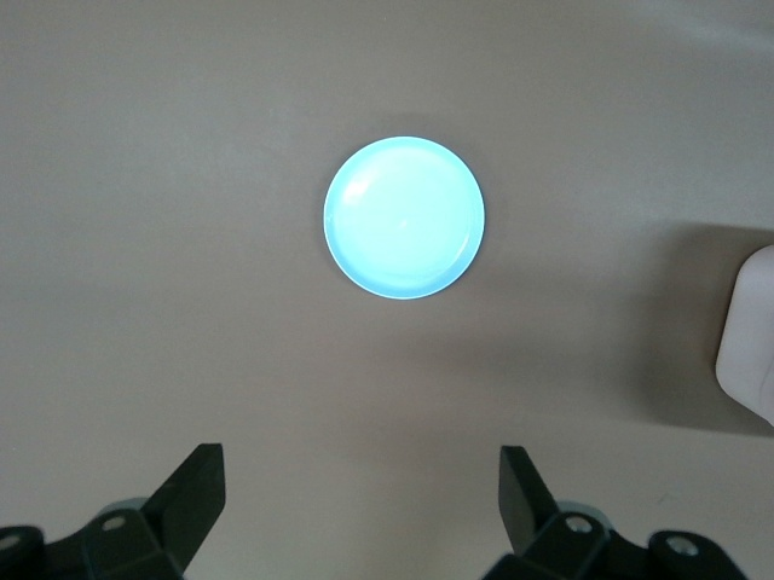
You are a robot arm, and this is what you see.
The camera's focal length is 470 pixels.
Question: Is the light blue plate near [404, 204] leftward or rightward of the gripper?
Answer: right

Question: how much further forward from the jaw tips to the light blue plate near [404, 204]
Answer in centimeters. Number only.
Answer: 39.9

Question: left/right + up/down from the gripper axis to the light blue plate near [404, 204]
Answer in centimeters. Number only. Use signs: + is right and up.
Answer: 2.6, 13.4

